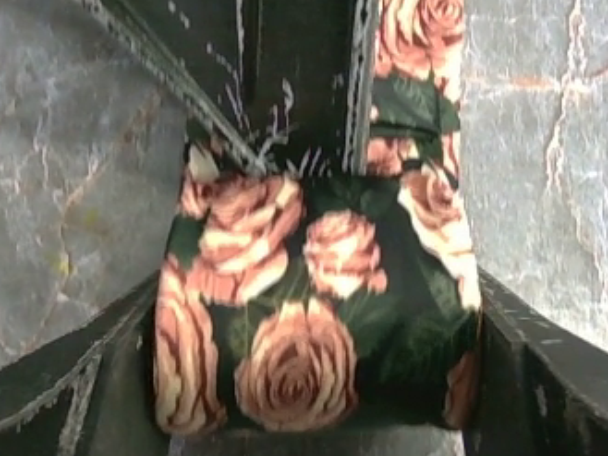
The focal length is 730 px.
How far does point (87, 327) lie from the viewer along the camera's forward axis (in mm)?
110

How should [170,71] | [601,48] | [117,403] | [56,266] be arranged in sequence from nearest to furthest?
[117,403]
[170,71]
[56,266]
[601,48]

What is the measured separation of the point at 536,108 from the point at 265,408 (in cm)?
11.2

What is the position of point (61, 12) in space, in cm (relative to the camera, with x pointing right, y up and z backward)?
(-6.2, 5.6, -18.5)

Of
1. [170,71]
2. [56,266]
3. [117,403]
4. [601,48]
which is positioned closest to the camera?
[117,403]

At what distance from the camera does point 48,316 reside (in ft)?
0.524

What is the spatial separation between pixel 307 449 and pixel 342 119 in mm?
69

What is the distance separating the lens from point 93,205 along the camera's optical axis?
0.553ft

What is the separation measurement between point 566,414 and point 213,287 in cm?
5.8

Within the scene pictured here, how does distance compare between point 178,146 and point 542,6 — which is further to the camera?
point 542,6

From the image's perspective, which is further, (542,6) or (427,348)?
(542,6)

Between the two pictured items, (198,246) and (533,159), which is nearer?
(198,246)

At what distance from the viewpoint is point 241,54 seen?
5.26 inches

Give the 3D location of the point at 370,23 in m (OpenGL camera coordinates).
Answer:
(0.012, 0.036, -0.124)

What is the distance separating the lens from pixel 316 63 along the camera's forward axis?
13.3cm

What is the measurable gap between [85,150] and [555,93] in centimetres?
11.9

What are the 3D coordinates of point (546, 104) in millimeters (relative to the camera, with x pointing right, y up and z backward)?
(63, 32, -184)

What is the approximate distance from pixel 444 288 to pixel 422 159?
0.037 m

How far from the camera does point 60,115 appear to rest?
17.6 cm

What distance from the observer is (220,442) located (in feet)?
0.504

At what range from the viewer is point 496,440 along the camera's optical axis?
10.9cm

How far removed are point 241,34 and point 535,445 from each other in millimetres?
85

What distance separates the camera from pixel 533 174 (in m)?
0.178
